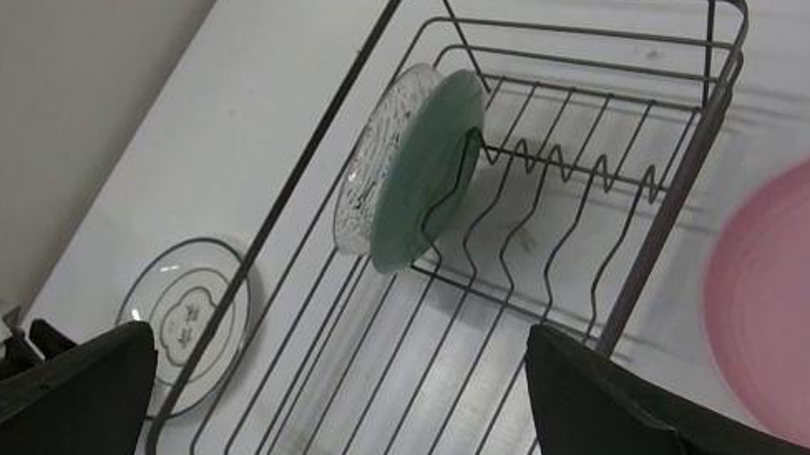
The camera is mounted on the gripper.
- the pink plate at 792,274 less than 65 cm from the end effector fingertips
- Yep.
